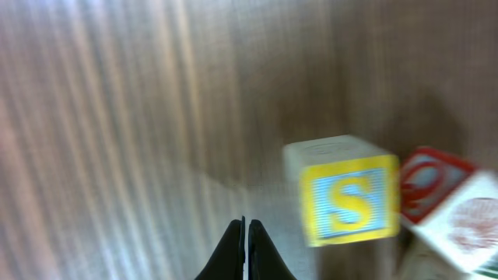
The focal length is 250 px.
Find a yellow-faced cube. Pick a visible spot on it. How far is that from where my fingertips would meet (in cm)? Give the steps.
Where the fingertips would meet: pixel (246, 231), depth ~ 9.5 cm
Yellow-faced cube: pixel (341, 169), depth ~ 7.9 cm
Forward = object depth - fingertip depth = 7.9 - 9.5 = -1.6 cm
Right of the fingertips ~ 3.0 cm
Down from the fingertips ~ -2.5 cm
Total distance = sqrt(forward**2 + right**2 + down**2) = sqrt((-1.6)**2 + 3.0**2 + (-2.5)**2) = 4.2 cm
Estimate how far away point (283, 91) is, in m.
0.102
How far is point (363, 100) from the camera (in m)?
0.104
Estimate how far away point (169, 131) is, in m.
0.105
